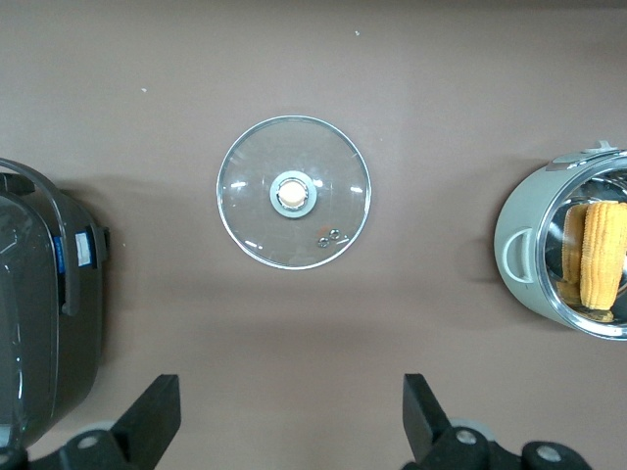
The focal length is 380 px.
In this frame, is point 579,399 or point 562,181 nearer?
point 562,181

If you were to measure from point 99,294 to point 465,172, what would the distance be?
1.931 ft

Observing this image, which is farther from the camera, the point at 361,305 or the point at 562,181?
the point at 361,305

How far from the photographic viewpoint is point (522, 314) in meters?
0.62

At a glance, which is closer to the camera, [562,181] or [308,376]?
[562,181]

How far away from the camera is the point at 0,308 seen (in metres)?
0.42

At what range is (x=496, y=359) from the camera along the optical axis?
622 mm

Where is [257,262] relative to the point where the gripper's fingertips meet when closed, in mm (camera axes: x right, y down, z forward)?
(-85, -24, 445)

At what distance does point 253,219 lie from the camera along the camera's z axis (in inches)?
23.72

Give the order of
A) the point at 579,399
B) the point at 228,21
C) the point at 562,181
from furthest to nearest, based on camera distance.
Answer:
the point at 579,399 → the point at 228,21 → the point at 562,181

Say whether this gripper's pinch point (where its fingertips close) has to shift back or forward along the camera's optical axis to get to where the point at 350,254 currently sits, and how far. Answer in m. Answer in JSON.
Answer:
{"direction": "forward", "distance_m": 0.443}

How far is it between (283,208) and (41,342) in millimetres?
350

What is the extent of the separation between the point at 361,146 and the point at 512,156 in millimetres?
239

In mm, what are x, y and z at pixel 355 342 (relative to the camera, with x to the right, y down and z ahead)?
(63, 168, 620)

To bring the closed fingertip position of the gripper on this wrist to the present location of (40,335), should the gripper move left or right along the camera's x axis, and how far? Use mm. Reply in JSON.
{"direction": "left", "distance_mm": 321}

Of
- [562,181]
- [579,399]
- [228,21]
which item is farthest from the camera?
[579,399]

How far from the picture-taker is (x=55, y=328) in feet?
1.53

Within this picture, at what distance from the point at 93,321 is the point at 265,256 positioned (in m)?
0.27

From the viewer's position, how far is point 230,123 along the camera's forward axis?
58.9cm

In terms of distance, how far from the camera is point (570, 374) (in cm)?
62.4

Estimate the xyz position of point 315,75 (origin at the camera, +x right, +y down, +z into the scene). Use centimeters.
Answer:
(-0.1, -25.2, 58.3)

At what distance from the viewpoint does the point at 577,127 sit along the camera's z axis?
1.929ft

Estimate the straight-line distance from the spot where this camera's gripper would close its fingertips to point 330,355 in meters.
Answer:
0.48

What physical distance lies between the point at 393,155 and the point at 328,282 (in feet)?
0.74

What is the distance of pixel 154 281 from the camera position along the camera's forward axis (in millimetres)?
612

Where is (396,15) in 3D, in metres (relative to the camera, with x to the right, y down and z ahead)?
(0.121, -0.342, 0.574)

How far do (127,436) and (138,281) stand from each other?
55.0 centimetres
